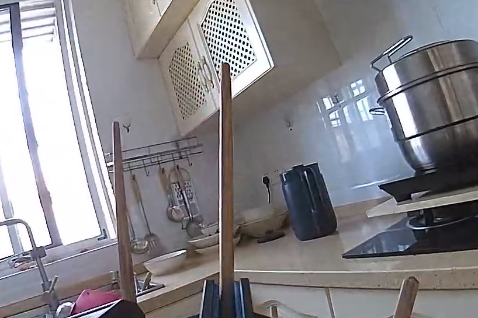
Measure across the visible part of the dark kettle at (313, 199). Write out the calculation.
Physical span ≈ 13.7 cm
Opposite edges: (287, 208), (328, 195)
Span in the image = √((328 − 287)² + (208 − 195)²) = 43 px
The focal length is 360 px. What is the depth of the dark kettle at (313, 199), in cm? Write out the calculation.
Distance from the camera = focal length × physical span ÷ span in the image = 360 × 13.7 ÷ 43 = 114.7 cm
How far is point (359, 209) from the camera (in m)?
1.263
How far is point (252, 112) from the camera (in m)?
1.580
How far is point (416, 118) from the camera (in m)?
0.645
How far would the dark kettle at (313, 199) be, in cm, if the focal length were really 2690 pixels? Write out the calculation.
Distance from the camera = focal length × physical span ÷ span in the image = 2690 × 13.7 ÷ 43 = 857.0 cm
